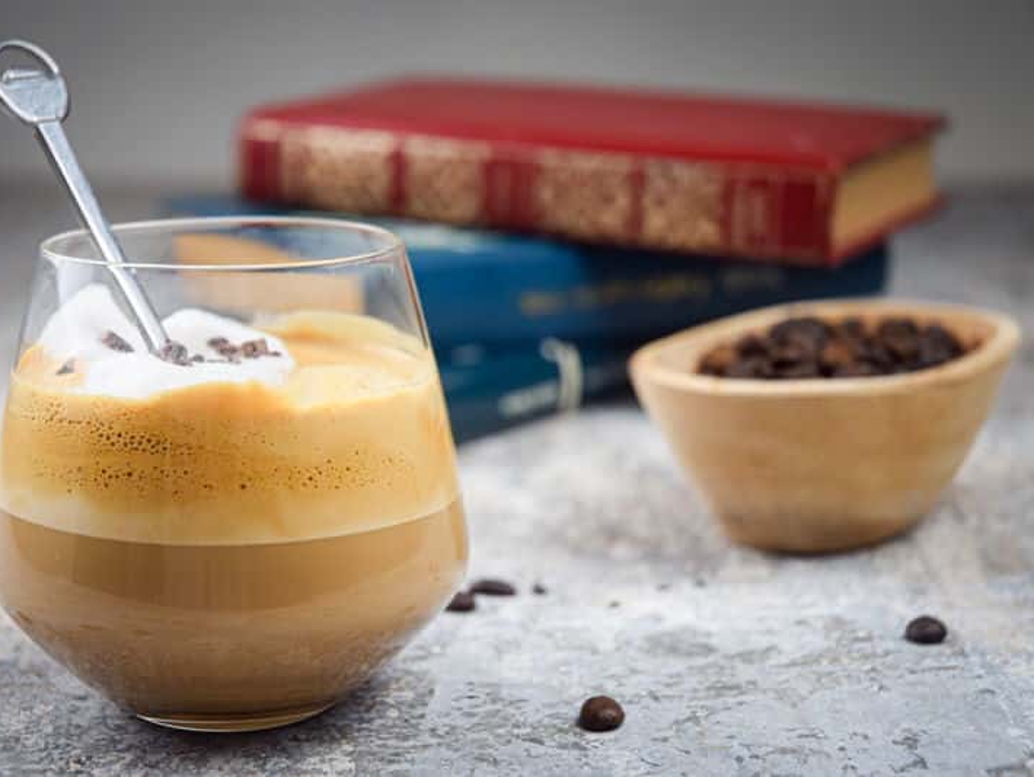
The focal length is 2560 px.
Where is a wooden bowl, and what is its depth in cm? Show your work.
Pixel: (825, 429)
Endpoints: (670, 443), (988, 411)
Size in the image = sqrt((988 - 670)^2 + (443 - 411)^2) = 320 px
Actual size ≈ 7.7 cm
Depth = focal length * actual size / size in the image = 2560 * 7.7 / 320 = 61.6 cm
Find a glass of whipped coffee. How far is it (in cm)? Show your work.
Pixel: (226, 471)
Endpoints: (191, 725), (261, 217)
Size in the image = sqrt((261 - 191)^2 + (725 - 217)^2) = 513 px
Actual size ≈ 9.8 cm
Depth = focal length * actual size / size in the image = 2560 * 9.8 / 513 = 48.9 cm
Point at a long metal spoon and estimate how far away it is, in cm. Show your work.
Pixel: (47, 123)
Endpoints: (3, 41), (166, 356)
Size in the image = sqrt((166 - 3)^2 + (356 - 41)^2) = 355 px
Actual size ≈ 7.0 cm
Depth = focal length * actual size / size in the image = 2560 * 7.0 / 355 = 50.5 cm
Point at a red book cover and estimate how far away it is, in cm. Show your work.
Pixel: (600, 165)
Endpoints: (239, 142), (932, 188)
Size in the image = sqrt((932 - 239)^2 + (188 - 142)^2) = 695 px
Actual size ≈ 21.4 cm
Depth = focal length * actual size / size in the image = 2560 * 21.4 / 695 = 78.8 cm
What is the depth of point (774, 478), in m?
0.615
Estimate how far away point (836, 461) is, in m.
0.610
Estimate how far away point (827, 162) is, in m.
0.727
